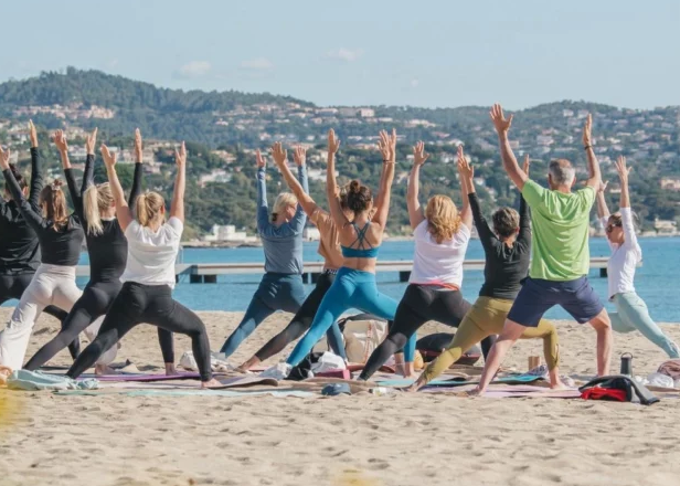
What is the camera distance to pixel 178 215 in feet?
50.5

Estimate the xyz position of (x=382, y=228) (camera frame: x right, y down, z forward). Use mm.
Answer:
(308, -108, 16057)

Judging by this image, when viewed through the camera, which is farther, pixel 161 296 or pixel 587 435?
pixel 161 296

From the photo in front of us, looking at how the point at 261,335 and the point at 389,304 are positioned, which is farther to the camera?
the point at 261,335

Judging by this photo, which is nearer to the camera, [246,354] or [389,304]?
[389,304]

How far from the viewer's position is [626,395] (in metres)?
14.9

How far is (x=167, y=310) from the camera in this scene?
50.0ft

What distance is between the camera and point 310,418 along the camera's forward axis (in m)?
13.4

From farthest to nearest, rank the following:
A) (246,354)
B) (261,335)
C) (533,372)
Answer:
1. (261,335)
2. (246,354)
3. (533,372)

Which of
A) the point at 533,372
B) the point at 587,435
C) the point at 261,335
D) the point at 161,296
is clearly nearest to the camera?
the point at 587,435

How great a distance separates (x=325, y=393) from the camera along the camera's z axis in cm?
1546

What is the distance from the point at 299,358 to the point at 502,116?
3.33m

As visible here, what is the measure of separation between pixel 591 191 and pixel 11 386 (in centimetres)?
454

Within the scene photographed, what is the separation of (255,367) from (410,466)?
8954 millimetres

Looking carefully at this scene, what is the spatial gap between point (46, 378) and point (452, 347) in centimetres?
303

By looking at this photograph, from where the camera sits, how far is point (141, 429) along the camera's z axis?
12.7 meters

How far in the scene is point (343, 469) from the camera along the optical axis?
10569 millimetres

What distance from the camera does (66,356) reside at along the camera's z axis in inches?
937

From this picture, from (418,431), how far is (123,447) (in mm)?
1876

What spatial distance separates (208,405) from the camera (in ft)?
47.1

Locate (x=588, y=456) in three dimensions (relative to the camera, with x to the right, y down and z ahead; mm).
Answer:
(1244, 1068, 11057)

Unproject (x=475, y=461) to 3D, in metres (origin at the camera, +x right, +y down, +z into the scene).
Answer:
(0.66, 1.07, 10.86)

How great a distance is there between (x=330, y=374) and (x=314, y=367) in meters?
0.16
